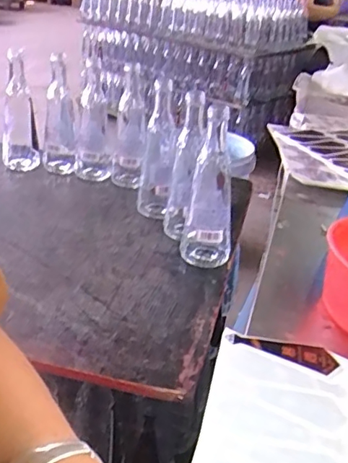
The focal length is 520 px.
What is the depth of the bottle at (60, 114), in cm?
94.9
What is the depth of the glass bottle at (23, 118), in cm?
95.9
